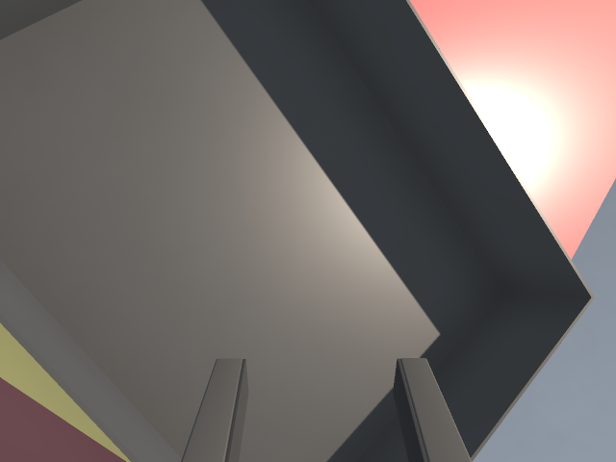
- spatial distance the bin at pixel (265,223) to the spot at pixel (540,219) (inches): 6.5
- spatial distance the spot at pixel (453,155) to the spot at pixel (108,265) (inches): 8.6
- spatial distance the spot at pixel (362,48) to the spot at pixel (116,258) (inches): 7.8
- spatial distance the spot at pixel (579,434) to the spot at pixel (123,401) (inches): 22.9
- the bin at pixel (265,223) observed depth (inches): 10.7
